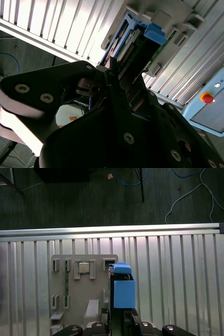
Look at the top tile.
How far should the jaws open to grab the red stop button located at [207, 98] (inches)? Leave out the unit.
1.3
